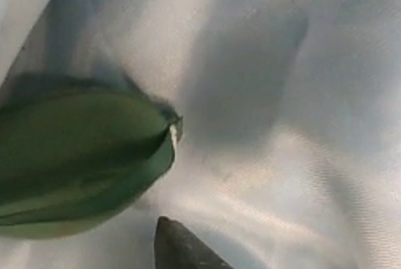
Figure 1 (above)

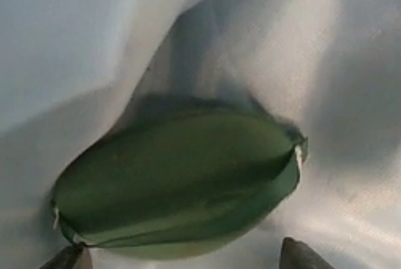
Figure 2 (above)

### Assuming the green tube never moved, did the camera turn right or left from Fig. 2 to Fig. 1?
Right

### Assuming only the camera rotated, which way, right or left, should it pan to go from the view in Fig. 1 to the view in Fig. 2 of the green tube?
Left

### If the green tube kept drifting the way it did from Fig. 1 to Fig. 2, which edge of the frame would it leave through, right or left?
Right

